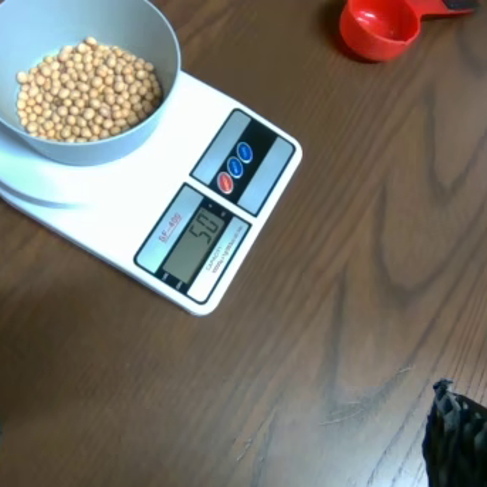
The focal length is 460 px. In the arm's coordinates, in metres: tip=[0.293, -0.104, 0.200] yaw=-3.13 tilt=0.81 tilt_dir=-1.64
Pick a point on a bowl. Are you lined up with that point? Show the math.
Bowl: pixel (30, 27)
Spot straight below the gripper: (185, 423)
Error right in the image ≈ -0.108 m
Error up in the image ≈ 0.237 m
Image right, in the arm's axes = (cos(yaw), sin(yaw)) = (cos(-3.13), sin(-3.13)) = (-1.000, -0.012)
Image up, in the arm's axes = (-sin(yaw), cos(yaw)) = (0.012, -1.000)
Move = error right × image right + error up × image up = -0.108 × (-1.000, -0.012) + 0.237 × (0.012, -1.000) = (0.111, -0.236) m
Target = tip + move = (0.293, -0.104) + (0.111, -0.236) = (0.404, -0.340) m
Distance to move = √(0.111² + (-0.236)²) = 0.261 m
Lined up (within 0.02 m)? 0.261 ≥ 0.02, so no
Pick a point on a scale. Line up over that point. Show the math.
Scale: pixel (165, 210)
Spot straight below the gripper: (185, 423)
Error right in the image ≈ -0.018 m
Error up in the image ≈ 0.134 m
Image right, in the arm's axes = (cos(yaw), sin(yaw)) = (cos(-3.13), sin(-3.13)) = (-1.000, -0.012)
Image up, in the arm's axes = (-sin(yaw), cos(yaw)) = (0.012, -1.000)
Move = error right × image right + error up × image up = -0.018 × (-1.000, -0.012) + 0.134 × (0.012, -1.000) = (0.020, -0.134) m
Target = tip + move = (0.293, -0.104) + (0.020, -0.134) = (0.313, -0.238) m
Distance to move = √(0.020² + (-0.134)²) = 0.135 m
Lined up before moving (within 0.02 m)? 0.135 ≥ 0.02, so no
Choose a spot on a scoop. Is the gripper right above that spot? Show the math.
Scoop: pixel (364, 26)
Spot straight below the gripper: (185, 423)
Error right in the image ≈ 0.146 m
Error up in the image ≈ 0.327 m
Image right, in the arm's axes = (cos(yaw), sin(yaw)) = (cos(-3.13), sin(-3.13)) = (-1.000, -0.012)
Image up, in the arm's axes = (-sin(yaw), cos(yaw)) = (0.012, -1.000)
Move = error right × image right + error up × image up = 0.146 × (-1.000, -0.012) + 0.327 × (0.012, -1.000) = (-0.142, -0.329) m
Target = tip + move = (0.293, -0.104) + (-0.142, -0.329) = (0.151, -0.433) m
Distance to move = √((-0.142)² + (-0.329)²) = 0.358 m
Lined up (within 0.02 m)? 0.358 ≥ 0.02, so no
